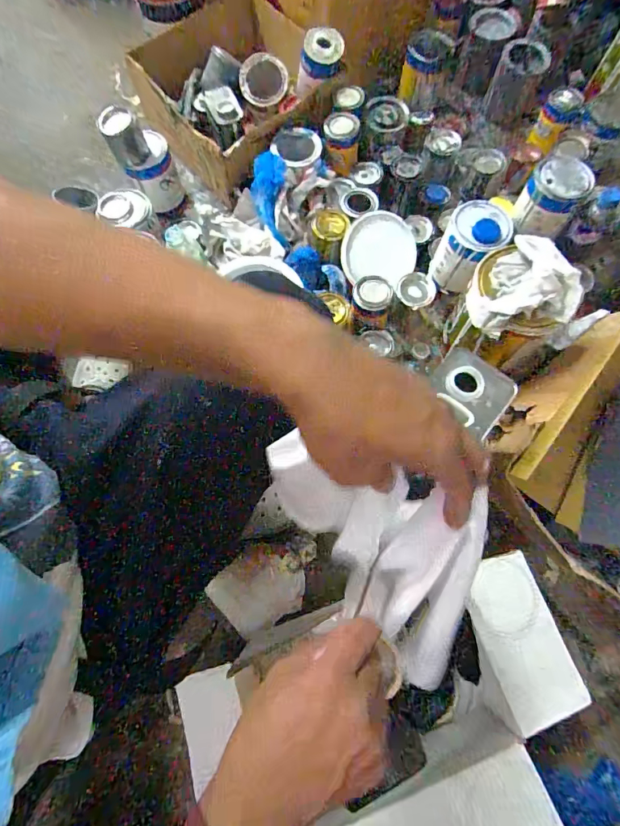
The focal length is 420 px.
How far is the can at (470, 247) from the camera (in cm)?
76.4
